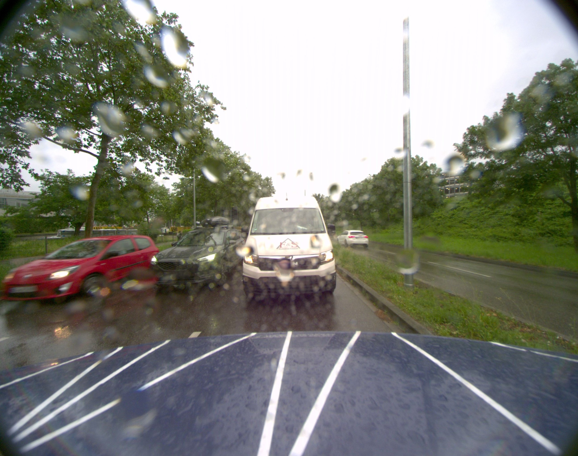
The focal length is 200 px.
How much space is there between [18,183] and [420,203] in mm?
32496

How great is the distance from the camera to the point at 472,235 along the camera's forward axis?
18.4 m

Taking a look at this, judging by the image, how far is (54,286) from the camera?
4.54m

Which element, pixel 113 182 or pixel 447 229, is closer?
pixel 113 182

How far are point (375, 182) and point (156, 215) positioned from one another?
44.7 m

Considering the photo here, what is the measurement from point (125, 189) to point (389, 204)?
2694 cm

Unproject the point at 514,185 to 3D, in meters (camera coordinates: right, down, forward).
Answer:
(10.50, -2.09, 9.50)

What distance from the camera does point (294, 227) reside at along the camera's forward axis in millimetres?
6012

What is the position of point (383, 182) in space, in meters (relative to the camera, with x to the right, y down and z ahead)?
(11.56, -5.96, 25.21)

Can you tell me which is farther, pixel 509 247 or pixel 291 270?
pixel 509 247

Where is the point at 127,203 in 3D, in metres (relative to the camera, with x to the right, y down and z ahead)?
(-9.45, -1.54, 11.82)

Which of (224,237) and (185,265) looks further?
(224,237)

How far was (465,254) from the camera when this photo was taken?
11595 millimetres

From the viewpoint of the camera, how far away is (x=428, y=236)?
22.5 m

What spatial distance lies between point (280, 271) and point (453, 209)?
3371cm

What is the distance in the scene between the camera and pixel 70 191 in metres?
22.2

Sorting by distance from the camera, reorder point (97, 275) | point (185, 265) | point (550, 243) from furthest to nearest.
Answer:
1. point (550, 243)
2. point (97, 275)
3. point (185, 265)

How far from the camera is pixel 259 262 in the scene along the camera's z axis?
3.85 m

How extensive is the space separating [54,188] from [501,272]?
38666mm

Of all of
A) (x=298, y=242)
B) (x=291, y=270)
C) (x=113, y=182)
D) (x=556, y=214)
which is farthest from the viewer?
(x=556, y=214)

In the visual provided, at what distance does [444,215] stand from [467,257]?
69.0 ft

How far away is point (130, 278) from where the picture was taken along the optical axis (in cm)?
629

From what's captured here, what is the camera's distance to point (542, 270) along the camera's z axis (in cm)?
794
